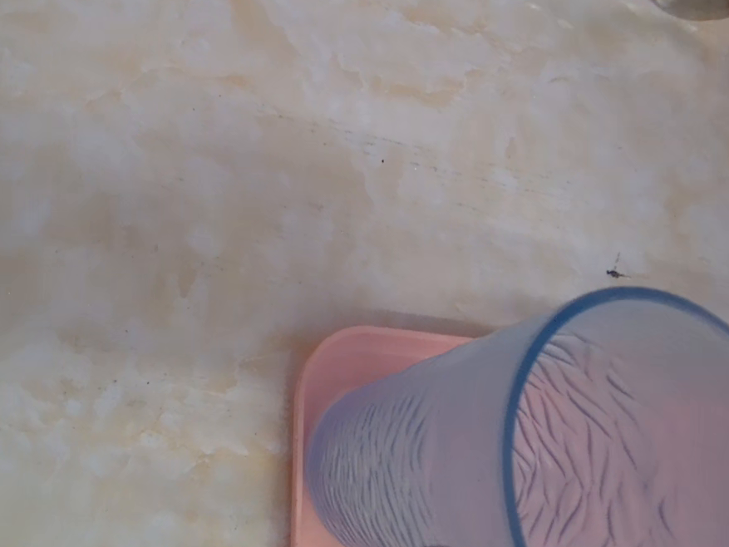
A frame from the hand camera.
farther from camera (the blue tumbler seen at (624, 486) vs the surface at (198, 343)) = surface at (198, 343)
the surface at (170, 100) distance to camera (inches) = 10.3
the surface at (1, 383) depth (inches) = 7.7
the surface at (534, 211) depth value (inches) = 13.3
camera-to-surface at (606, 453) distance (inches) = 7.8
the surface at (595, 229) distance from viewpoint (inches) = 13.9
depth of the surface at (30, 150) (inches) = 8.8
